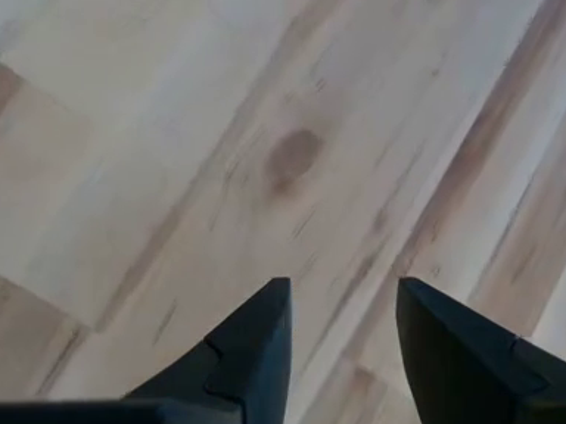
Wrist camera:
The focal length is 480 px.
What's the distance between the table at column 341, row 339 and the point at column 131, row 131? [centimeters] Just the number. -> 12.4
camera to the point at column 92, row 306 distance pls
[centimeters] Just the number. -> 18.4
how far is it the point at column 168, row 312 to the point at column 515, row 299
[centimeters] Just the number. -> 17.0
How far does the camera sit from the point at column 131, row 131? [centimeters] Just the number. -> 19.1
